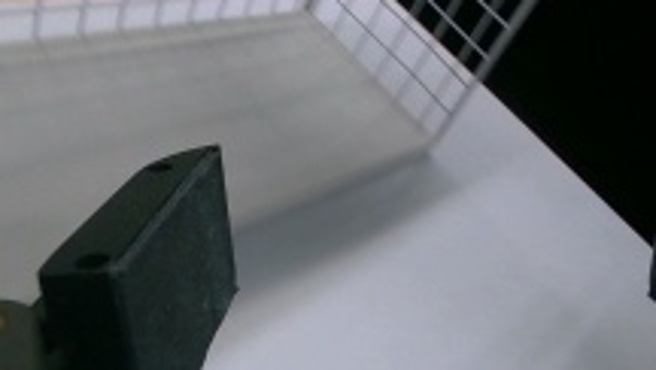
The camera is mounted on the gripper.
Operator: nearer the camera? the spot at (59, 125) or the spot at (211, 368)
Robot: spot at (211, 368)
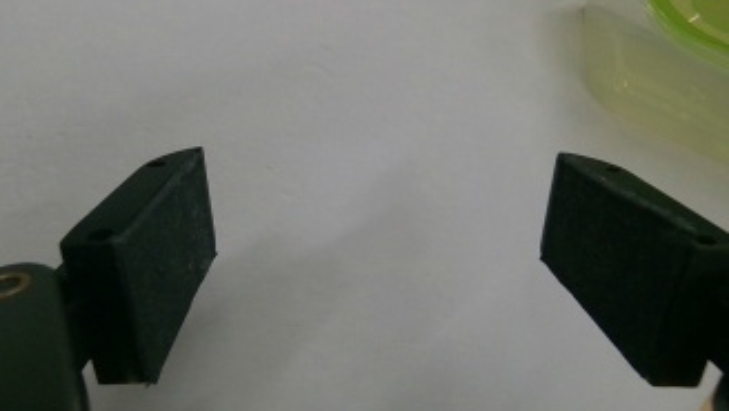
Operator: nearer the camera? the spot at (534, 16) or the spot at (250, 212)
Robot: spot at (250, 212)
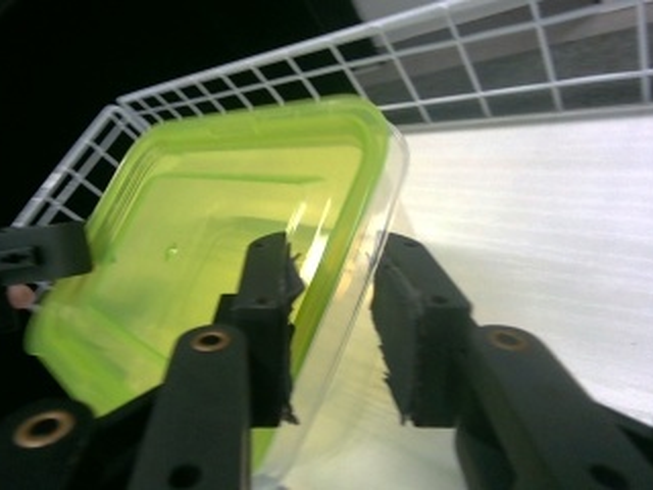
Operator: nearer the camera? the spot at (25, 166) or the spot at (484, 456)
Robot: spot at (484, 456)
